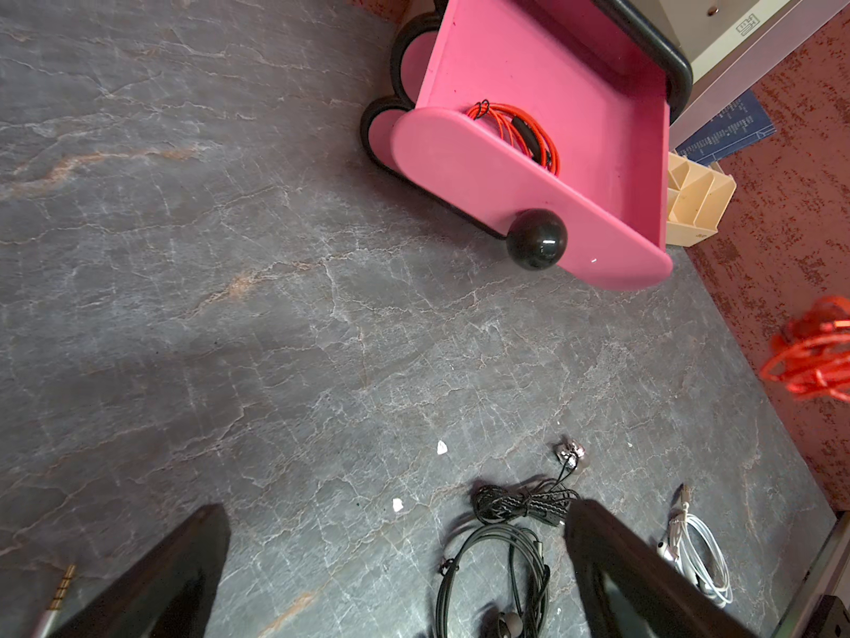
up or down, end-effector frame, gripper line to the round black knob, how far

Up: 4.0 cm

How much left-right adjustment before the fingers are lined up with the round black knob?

Right: 7.0 cm

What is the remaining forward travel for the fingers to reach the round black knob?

11.6 cm

